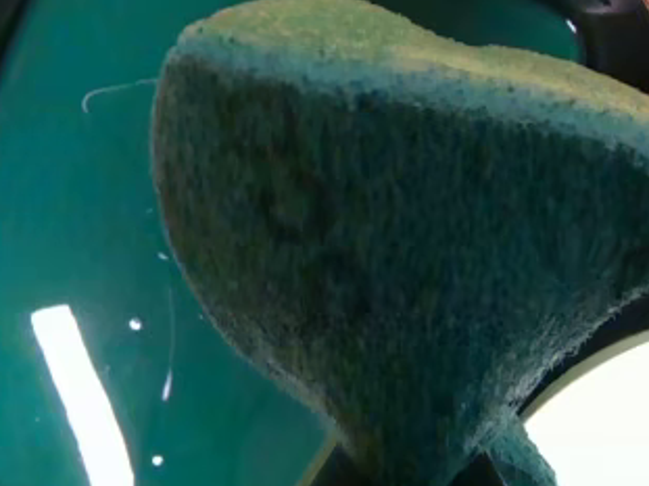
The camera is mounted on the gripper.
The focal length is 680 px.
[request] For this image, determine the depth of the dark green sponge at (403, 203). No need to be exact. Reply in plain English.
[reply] The depth of the dark green sponge at (403, 203) is 7 cm.
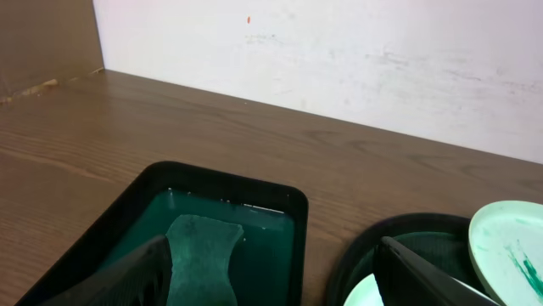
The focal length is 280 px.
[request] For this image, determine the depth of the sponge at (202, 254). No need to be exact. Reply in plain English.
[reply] The depth of the sponge at (202, 254) is 24 cm.
